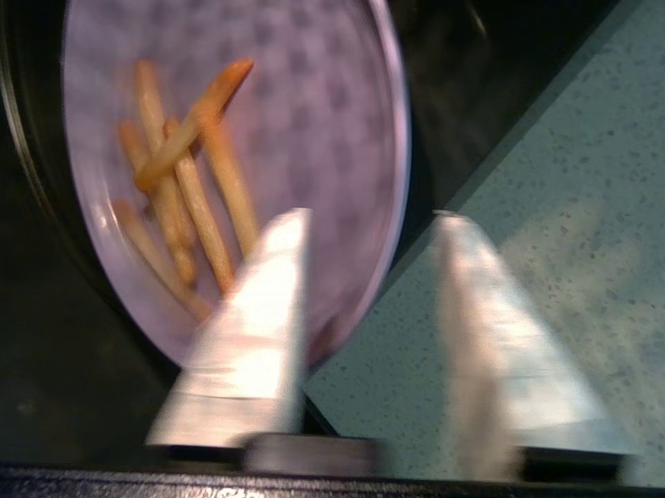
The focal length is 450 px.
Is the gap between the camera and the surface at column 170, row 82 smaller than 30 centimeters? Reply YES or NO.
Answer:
YES
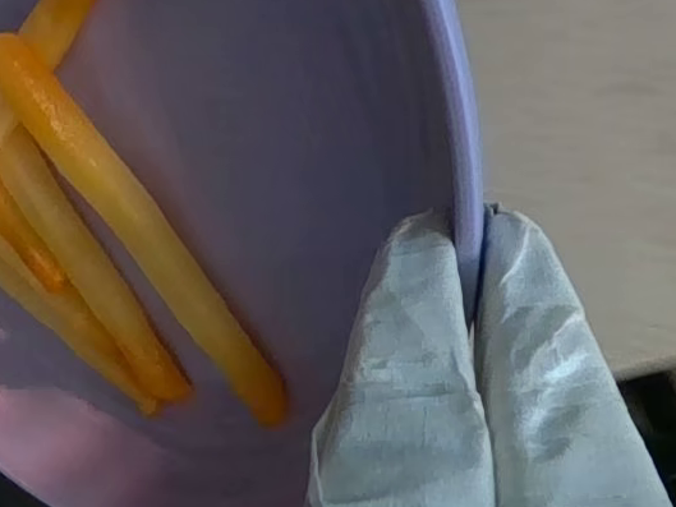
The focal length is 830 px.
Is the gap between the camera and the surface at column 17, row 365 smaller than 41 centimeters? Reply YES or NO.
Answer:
YES
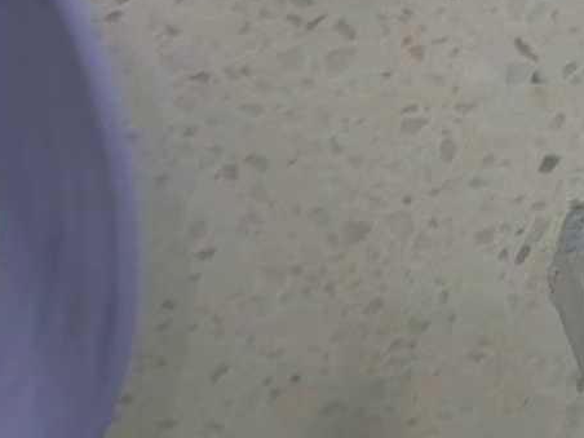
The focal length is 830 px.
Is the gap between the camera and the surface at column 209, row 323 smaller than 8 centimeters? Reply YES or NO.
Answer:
NO
